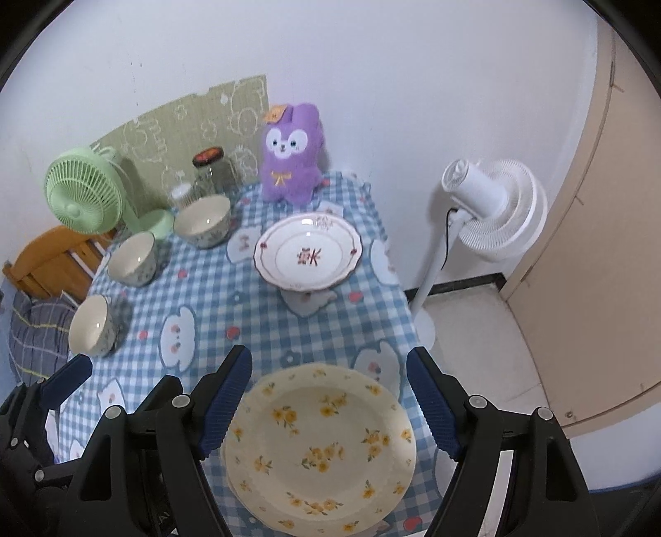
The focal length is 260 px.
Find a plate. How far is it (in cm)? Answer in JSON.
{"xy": [306, 252], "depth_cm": 44.0}
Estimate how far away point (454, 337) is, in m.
1.088
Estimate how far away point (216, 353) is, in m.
0.342
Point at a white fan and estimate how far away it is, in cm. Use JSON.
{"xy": [499, 219], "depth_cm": 50.2}
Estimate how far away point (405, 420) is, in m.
0.237
